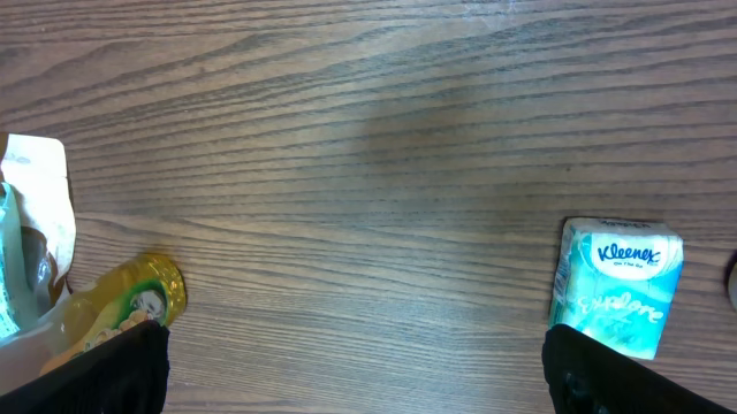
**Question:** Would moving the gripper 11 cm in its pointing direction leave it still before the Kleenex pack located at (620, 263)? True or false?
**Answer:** False.

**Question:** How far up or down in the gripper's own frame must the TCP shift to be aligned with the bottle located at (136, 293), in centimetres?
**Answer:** For the arm to point straight at the bottle located at (136, 293), its up/down shift in the tool frame is 9 cm down.

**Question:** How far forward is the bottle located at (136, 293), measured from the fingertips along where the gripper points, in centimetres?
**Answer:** That'd be 13 cm.

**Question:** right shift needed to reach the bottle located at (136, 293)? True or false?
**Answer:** False.

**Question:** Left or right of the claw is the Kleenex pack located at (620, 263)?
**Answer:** Right.

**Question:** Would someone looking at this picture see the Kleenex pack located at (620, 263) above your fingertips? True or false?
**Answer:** True.

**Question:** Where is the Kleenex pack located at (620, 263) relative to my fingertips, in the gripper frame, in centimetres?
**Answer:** Go 13 cm to the right, 3 cm down and 9 cm forward.

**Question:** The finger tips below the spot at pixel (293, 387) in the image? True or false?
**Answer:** False.

